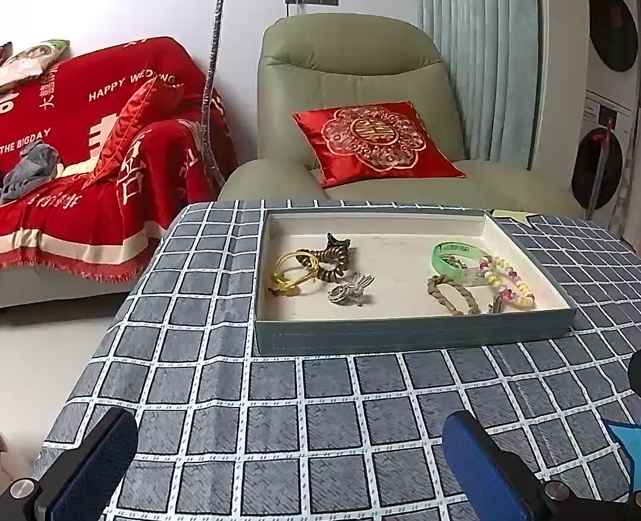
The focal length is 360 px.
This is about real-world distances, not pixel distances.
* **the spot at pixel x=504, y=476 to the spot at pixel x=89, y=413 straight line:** 25.6 centimetres
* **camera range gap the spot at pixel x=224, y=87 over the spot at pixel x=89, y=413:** 134.9 centimetres
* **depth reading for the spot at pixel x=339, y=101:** 119.5 centimetres
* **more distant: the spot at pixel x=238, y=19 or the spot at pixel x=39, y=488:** The spot at pixel x=238, y=19
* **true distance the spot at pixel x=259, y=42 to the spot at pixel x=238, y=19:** 15.8 centimetres
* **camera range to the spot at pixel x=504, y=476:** 6.8 centimetres
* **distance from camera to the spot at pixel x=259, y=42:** 149.4 centimetres
